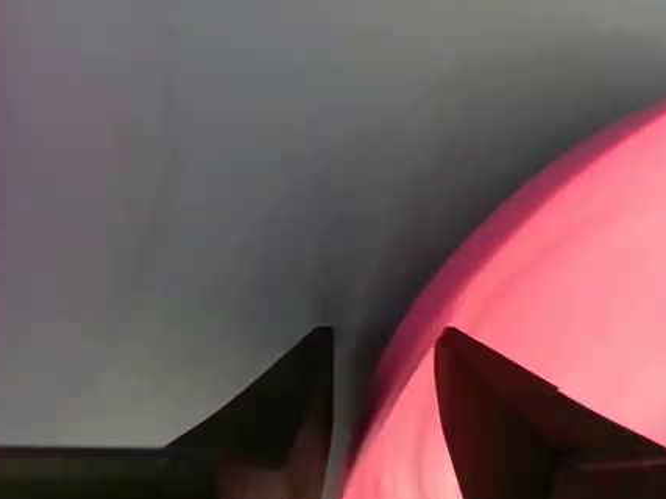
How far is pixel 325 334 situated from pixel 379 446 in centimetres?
3.7

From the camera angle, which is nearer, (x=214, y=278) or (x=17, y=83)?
(x=17, y=83)

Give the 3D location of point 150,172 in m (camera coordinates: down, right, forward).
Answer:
(-0.014, -0.032, 0.089)

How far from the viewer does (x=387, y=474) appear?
0.12 meters

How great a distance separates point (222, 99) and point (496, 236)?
0.07m

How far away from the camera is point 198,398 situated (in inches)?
4.47

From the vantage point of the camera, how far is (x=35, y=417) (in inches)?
3.99

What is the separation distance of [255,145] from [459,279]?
5.4 cm

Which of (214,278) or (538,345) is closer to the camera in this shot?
(214,278)

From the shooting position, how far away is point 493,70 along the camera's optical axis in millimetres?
104

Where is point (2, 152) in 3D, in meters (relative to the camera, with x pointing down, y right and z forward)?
(-0.015, -0.052, 0.080)

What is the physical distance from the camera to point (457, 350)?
9.2 centimetres

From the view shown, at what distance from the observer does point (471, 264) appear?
0.11m

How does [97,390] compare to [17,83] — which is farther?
[97,390]

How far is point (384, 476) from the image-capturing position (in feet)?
0.40

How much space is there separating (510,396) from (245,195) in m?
0.06

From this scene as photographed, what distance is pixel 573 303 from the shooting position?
4.79 inches

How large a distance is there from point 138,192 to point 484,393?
0.221 ft

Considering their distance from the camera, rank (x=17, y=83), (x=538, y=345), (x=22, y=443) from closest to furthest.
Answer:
(x=17, y=83) → (x=22, y=443) → (x=538, y=345)

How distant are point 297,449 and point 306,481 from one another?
0.01 metres

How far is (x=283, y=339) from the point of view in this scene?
0.11m

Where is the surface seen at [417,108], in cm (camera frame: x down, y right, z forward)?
(-2.8, 1.7, 10.2)

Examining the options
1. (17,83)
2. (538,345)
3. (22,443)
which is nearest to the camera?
(17,83)
